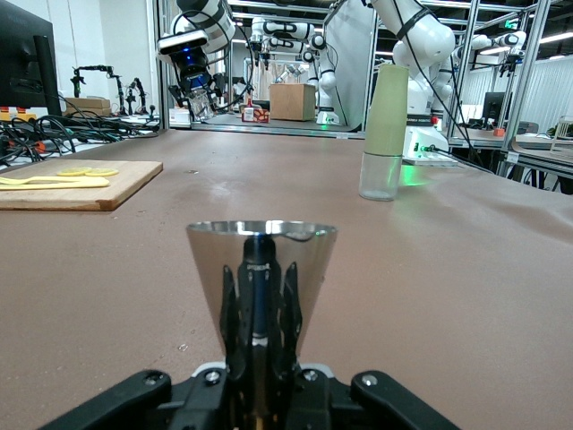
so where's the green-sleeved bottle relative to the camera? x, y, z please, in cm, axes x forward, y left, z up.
59.9, -16.7, 15.3
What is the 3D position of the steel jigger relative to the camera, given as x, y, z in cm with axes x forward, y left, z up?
9.7, 0.8, -1.2
